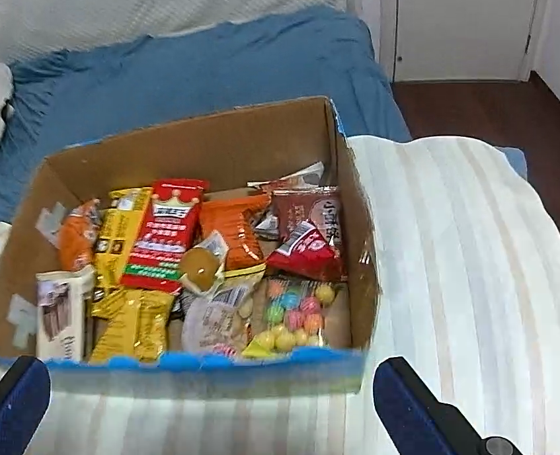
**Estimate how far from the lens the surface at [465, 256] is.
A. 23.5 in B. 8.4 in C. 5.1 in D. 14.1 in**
D. 14.1 in

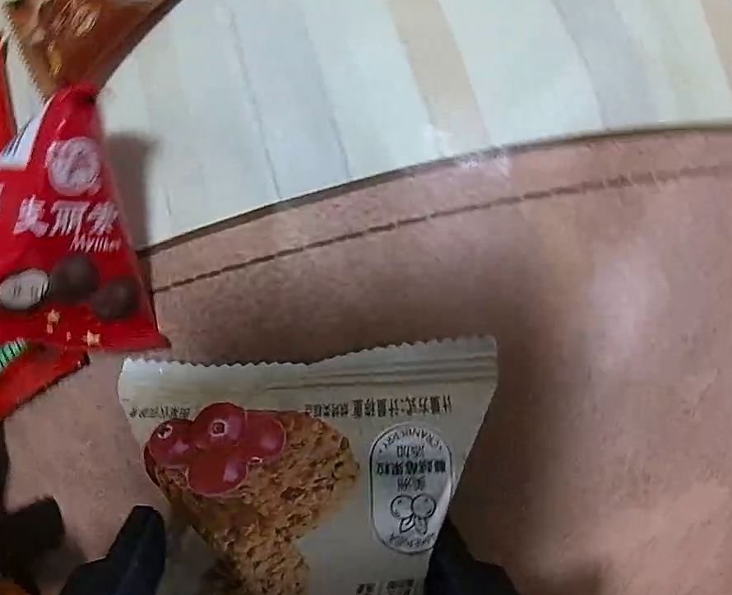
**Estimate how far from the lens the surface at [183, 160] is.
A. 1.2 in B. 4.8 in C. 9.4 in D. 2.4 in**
B. 4.8 in

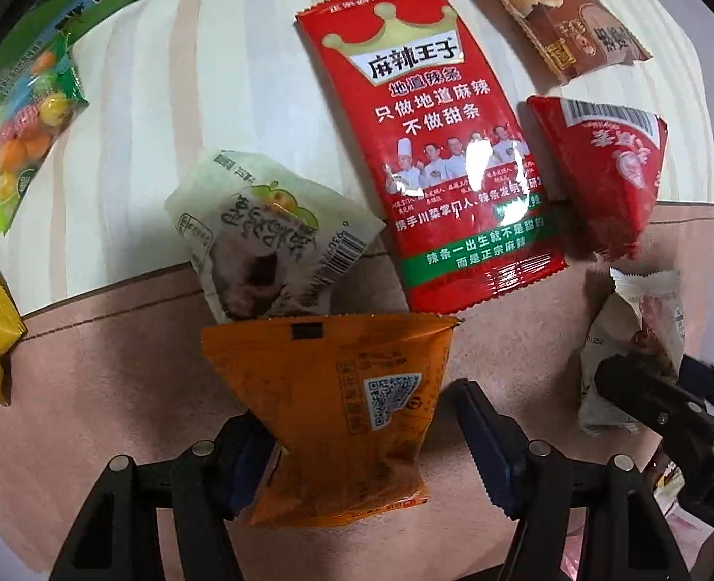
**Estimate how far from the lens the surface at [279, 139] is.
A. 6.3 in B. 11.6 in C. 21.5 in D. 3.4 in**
D. 3.4 in

